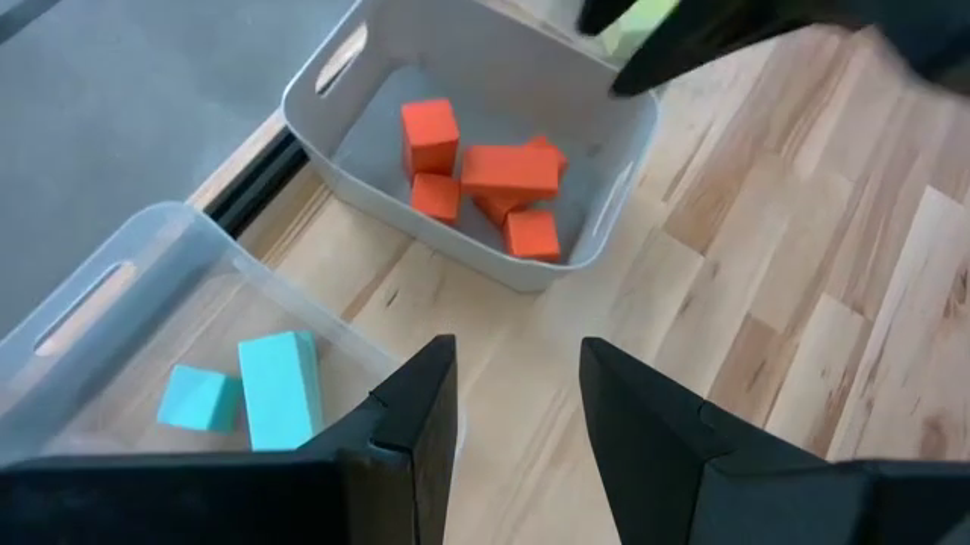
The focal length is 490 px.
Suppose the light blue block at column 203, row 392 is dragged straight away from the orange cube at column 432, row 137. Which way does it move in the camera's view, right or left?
Left
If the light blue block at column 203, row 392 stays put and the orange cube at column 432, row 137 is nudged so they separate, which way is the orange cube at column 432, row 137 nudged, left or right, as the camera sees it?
Right
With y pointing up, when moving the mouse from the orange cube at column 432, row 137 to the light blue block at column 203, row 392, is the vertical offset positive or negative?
Negative
